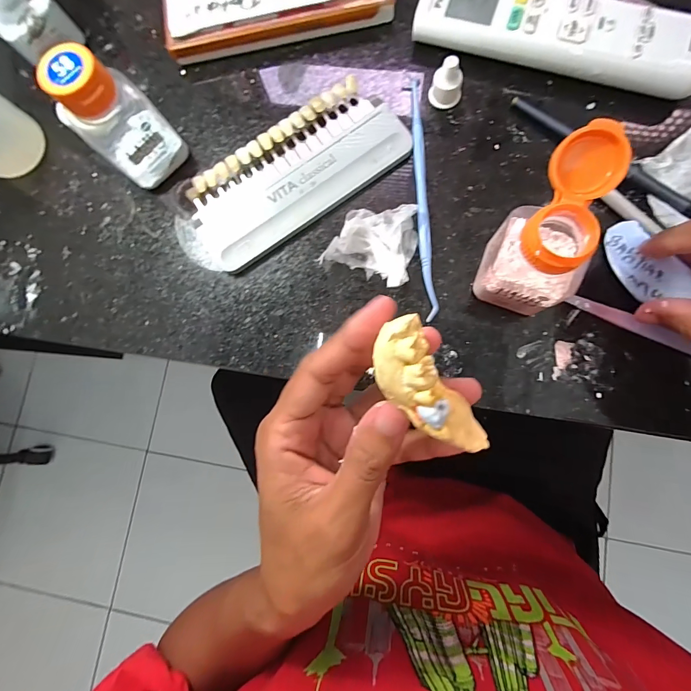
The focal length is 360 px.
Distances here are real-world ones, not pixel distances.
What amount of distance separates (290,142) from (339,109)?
0.130ft

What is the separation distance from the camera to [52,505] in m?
1.117

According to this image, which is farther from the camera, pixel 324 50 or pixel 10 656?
pixel 10 656

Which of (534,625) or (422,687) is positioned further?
(534,625)

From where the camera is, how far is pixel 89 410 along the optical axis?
115.9cm

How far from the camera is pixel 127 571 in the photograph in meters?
1.037

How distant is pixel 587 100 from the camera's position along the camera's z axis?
0.217m

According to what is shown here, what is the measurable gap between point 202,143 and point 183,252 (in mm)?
78

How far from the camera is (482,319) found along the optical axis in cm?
21.3

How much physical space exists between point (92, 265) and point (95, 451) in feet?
3.569

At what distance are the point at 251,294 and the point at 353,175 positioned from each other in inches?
4.00

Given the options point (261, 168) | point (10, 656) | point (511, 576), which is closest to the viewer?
point (261, 168)

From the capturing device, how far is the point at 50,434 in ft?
3.643

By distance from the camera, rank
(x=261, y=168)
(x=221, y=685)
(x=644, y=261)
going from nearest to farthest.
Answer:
1. (x=644, y=261)
2. (x=261, y=168)
3. (x=221, y=685)

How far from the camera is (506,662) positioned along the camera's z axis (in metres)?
0.209

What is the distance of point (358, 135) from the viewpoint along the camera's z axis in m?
0.225

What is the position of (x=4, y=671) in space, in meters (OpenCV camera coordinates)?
(-0.997, 0.949, 1.136)

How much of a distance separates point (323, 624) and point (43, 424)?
1.232 metres

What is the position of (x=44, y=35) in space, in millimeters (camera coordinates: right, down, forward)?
(-203, -210, 239)

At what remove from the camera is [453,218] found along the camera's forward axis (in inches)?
8.68

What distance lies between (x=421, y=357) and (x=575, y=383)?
0.130m

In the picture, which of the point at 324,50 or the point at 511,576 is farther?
the point at 511,576

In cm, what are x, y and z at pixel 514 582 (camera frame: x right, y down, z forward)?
(13.7, 19.0, 29.3)
